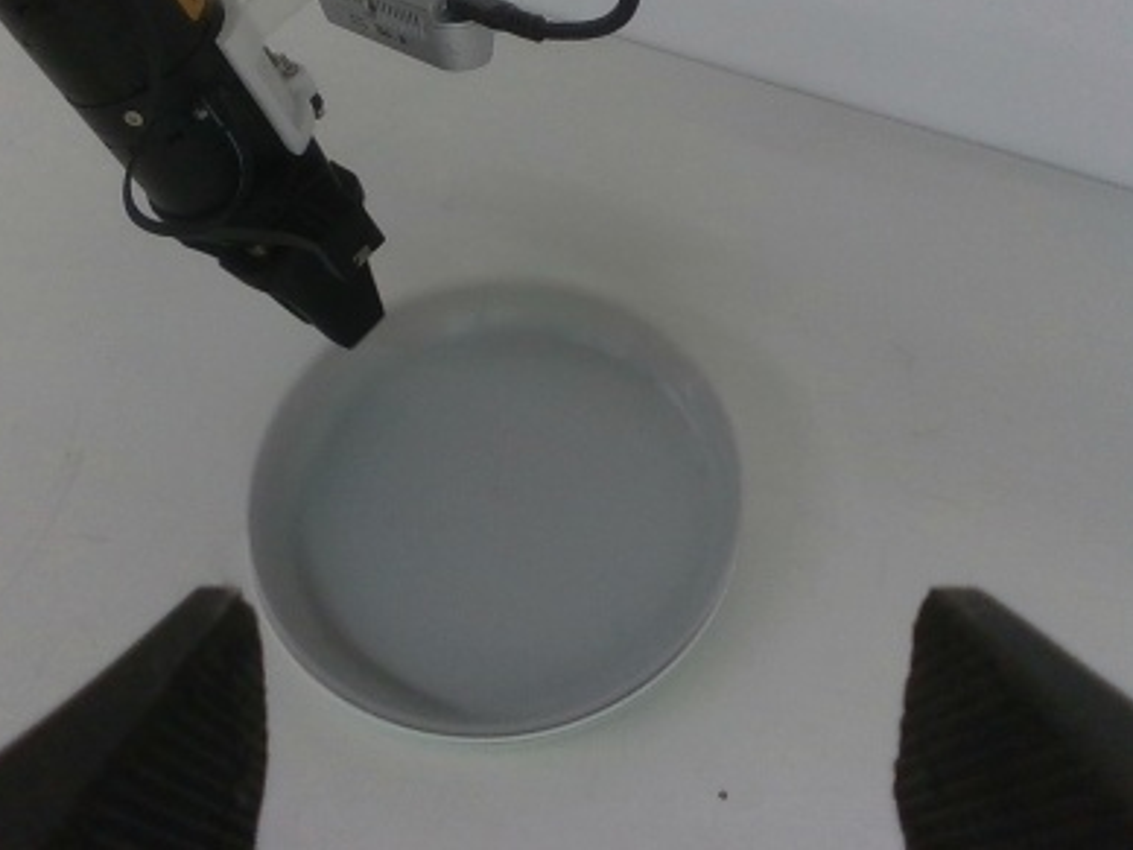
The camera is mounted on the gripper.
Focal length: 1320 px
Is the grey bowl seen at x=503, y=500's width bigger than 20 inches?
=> No
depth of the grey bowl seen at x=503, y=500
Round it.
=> It's roughly 52 centimeters from the lens.
